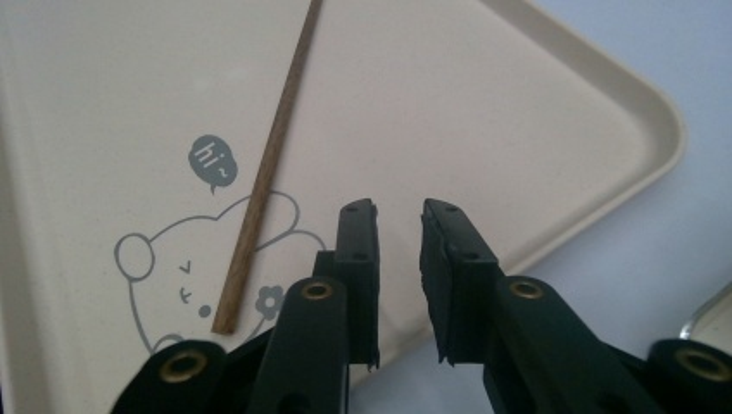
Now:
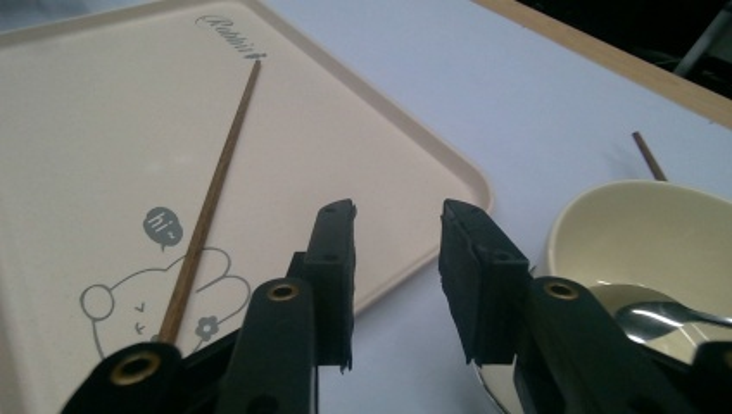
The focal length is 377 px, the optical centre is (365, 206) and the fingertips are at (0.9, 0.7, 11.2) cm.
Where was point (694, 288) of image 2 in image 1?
out of view
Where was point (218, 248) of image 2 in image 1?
[284, 193]
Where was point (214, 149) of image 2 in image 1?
[280, 61]
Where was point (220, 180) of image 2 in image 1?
[289, 103]
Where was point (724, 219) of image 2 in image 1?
out of view
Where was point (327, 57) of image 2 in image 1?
out of view
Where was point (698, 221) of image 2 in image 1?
out of view
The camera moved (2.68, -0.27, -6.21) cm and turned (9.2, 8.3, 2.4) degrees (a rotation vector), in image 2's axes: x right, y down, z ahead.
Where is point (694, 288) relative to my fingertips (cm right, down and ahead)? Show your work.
Same point in image 1: out of view, so can't triangulate
Depth ≈ 18.3 cm
Right of the camera ≈ 16.2 cm
Down from the camera ≈ 4.0 cm
Offset = (right, down, depth) - fingertips = (16.2, 4.0, 18.3) - (0.9, 0.7, 11.2) = (15.3, 3.3, 7.1) cm
Between the fingers? no
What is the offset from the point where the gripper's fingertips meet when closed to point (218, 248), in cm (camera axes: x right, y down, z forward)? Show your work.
Same point in image 1: (284, 193)
Lens distortion: small
Without the rotation = (284, 193) rotated by (-9.2, -8.3, -2.4) degrees = (224, 259)
Disparity in y = 259 - 248 = 11 px
Pixels from centre = 259 - 206 = 53 px
Depth = (focal length * move down - pixels from centre * move ahead) / disparity = (377 * (-0.27) - 53 * (-6.21)) / 11 = (-101.79 - (-329.13)) / 11 = 227.34 / 11 = 20.7 cm
Right of the camera = (x - centre x) * depth / focal length = (218 - 365) * 20.7 / 377 = -8.1 cm
Down from the camera = (y - centre y) * depth / focal length = (248 - 206) * 20.7 / 377 = 2.3 cm
Offset = (right, down, depth) - fingertips = (-8.1, 2.3, 20.7) - (0.9, 0.7, 11.2) = (-9.0, 1.6, 9.5) cm
Between the fingers? no
